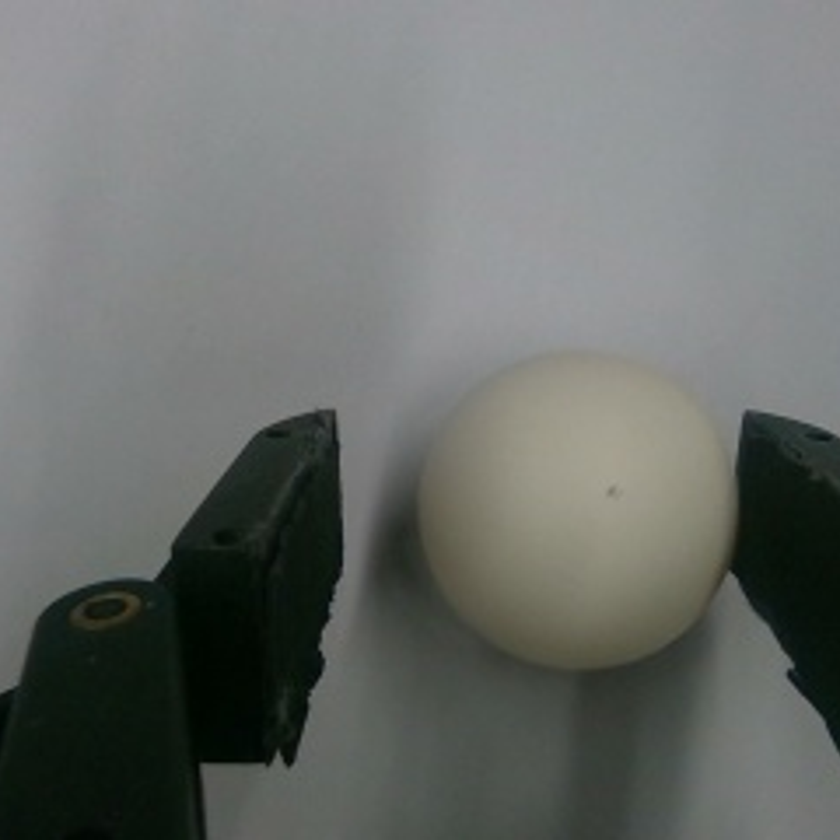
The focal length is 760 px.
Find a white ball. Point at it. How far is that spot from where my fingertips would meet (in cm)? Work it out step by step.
Where the fingertips would meet: at (541, 463), depth ≈ 11.2 cm
White ball: at (579, 481), depth ≈ 8.6 cm
Forward = object depth − fingertip depth = 8.6 − 11.2 = -2.6 cm
Right of the fingertips ≈ 0.2 cm
Down from the fingertips ≈ 0.0 cm
Total distance = √(forward² + right² + down²) = √((-2.6)² + 0.2² + 0.0²) = 2.6 cm
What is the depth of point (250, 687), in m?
0.066
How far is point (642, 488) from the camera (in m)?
0.086
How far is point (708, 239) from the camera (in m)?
0.124
